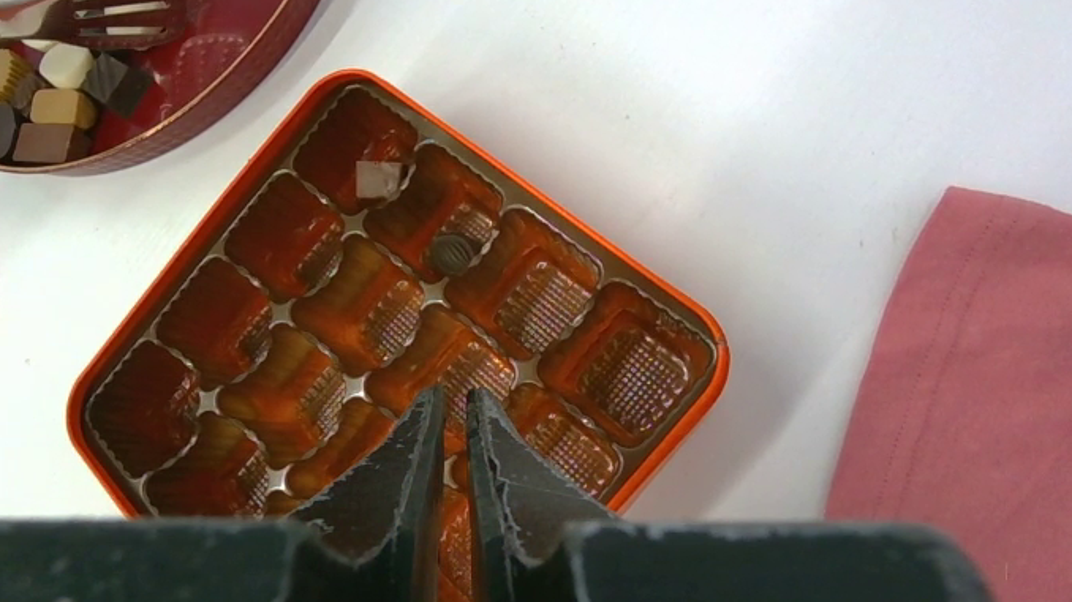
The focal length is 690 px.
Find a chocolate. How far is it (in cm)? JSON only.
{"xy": [51, 142], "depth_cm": 35.0}
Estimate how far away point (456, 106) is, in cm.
30.6
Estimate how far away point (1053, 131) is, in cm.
23.6
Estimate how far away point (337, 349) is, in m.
0.27
